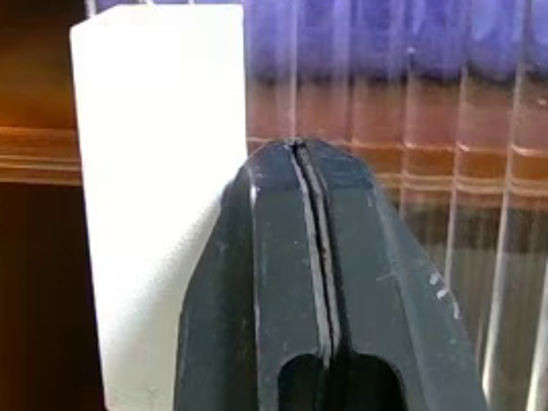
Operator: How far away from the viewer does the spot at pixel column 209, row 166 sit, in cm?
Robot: 10.2 centimeters
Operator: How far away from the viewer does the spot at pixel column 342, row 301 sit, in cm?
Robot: 7.6 centimeters
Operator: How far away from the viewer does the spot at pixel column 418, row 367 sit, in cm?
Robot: 7.1 centimeters
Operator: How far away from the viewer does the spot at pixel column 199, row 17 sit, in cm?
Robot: 10.1 centimeters
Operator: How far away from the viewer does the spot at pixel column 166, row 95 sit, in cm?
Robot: 9.9 centimeters
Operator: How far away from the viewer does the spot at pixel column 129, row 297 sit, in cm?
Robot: 10.5 centimeters
